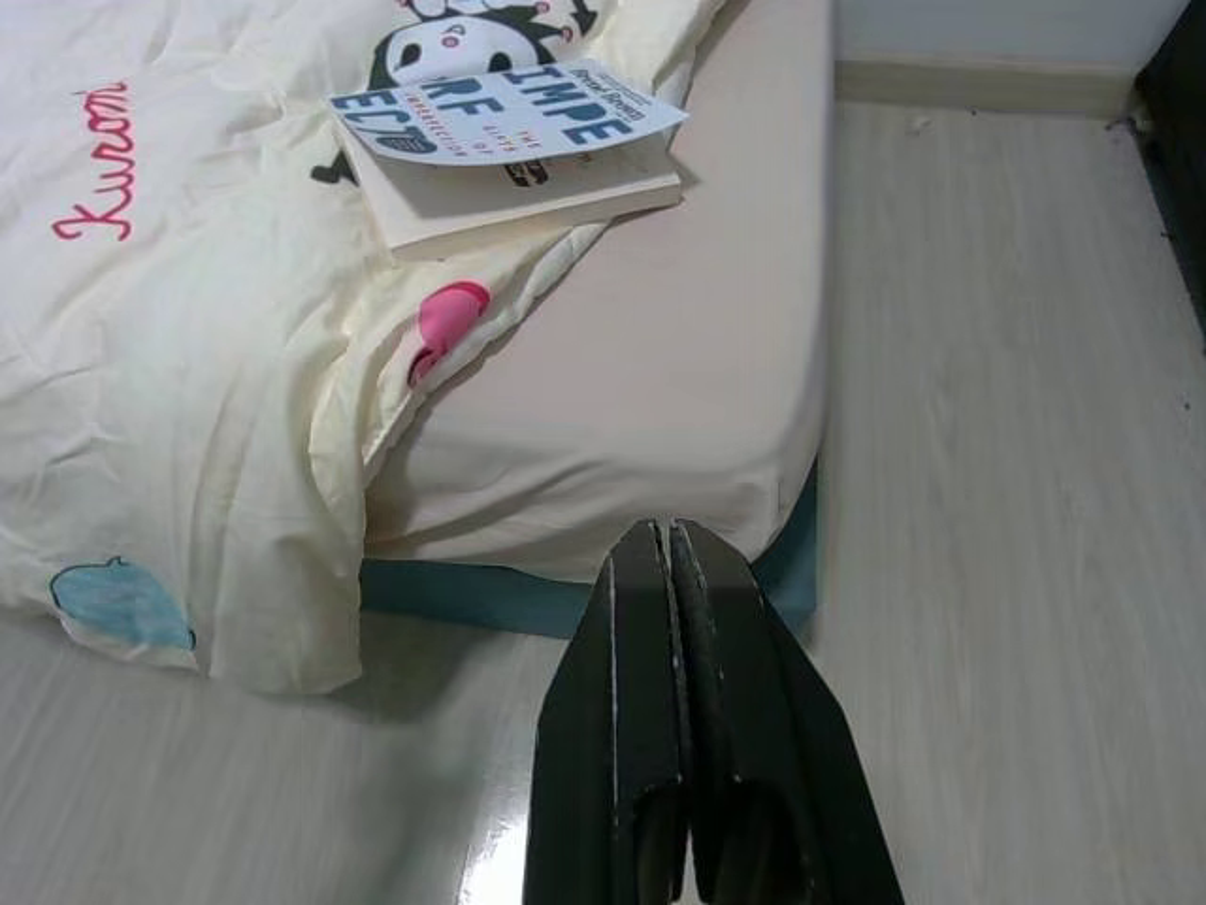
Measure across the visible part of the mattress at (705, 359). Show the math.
Actual span ≈ 18.9 cm
Opposite edges: (579, 264), (817, 443)
Span in pixels = √((817 − 579)² + (443 − 264)²) = 298 px
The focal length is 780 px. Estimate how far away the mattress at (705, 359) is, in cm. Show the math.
Depth = focal length × actual span ÷ span in pixels = 780 × 18.9 ÷ 298 = 49.5 cm
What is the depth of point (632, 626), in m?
0.08
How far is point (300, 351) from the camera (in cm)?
40.9
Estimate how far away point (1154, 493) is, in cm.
82.1
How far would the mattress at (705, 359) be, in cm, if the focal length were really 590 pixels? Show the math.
Depth = focal length × actual span ÷ span in pixels = 590 × 18.9 ÷ 298 = 37.4 cm
